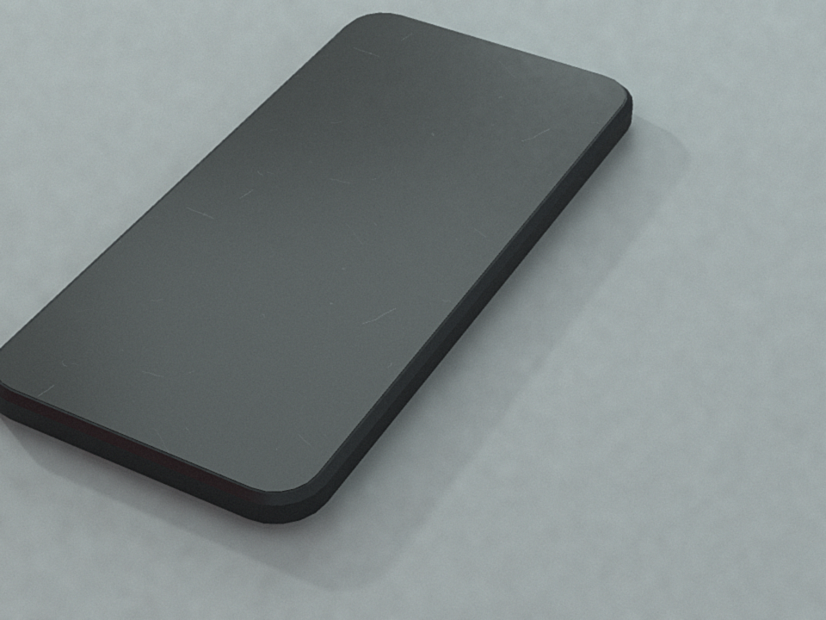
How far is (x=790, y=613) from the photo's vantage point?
351 millimetres

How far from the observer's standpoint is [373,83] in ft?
1.524

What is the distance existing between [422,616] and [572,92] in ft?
0.519

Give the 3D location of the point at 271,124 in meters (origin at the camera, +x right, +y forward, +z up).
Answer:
(-0.033, 0.452, 0.043)

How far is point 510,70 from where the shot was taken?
469mm

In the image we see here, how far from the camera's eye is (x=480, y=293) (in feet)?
1.339

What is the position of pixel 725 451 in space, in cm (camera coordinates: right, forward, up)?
(6.1, 38.2, -2.8)

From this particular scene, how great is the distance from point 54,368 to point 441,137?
0.363 ft

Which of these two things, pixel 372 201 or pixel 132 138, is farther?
pixel 132 138

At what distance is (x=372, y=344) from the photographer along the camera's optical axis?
0.394 m

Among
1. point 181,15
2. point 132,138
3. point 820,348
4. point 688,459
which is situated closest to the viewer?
point 688,459

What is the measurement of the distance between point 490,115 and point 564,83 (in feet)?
0.073

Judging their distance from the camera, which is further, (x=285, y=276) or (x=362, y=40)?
(x=362, y=40)

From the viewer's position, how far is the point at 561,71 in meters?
0.468

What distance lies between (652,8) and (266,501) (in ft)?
0.668

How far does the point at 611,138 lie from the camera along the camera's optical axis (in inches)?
17.81

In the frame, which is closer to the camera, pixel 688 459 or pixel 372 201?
pixel 688 459

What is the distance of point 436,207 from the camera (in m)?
0.428

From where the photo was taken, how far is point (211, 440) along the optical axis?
0.373 metres

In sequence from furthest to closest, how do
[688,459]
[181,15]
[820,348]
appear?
[181,15] > [820,348] > [688,459]

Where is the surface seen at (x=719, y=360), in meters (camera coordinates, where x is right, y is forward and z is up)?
(0.063, 0.402, -0.010)

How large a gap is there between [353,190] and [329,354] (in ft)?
0.178

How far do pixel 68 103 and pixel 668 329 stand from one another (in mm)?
160
